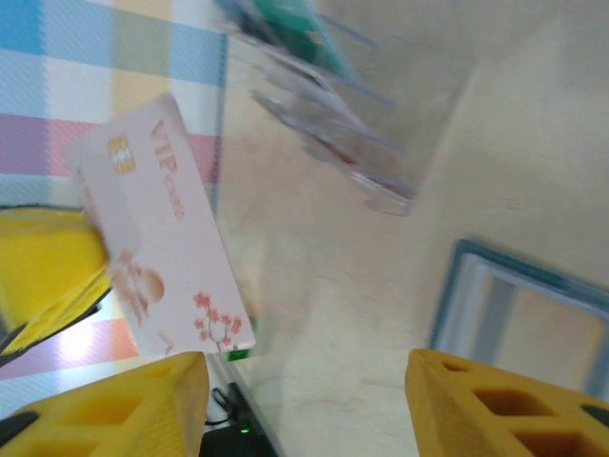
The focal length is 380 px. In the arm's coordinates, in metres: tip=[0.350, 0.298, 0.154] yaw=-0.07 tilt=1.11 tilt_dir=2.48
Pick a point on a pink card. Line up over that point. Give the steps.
Pink card: at (157, 233)
Spot straight below the gripper: (569, 317)
Error right in the image ~ -0.054 m
Error up in the image ~ 0.036 m
Image right, in the arm's axes = (cos(yaw), sin(yaw)) = (cos(-0.07), sin(-0.07)) = (0.998, -0.070)
Image up, in the arm's axes = (-sin(yaw), cos(yaw)) = (0.070, 0.998)
Move = error right * image right + error up * image up = -0.054 * (0.998, -0.070) + 0.036 * (0.070, 0.998) = (-0.051, 0.040) m
Goal = tip + move = (0.350, 0.298) + (-0.051, 0.040) = (0.299, 0.338) m
Length of the move = sqrt((-0.051)**2 + 0.040**2) = 0.065 m
Lined up before moving (within 0.02 m)? 0.065 >= 0.02, so no
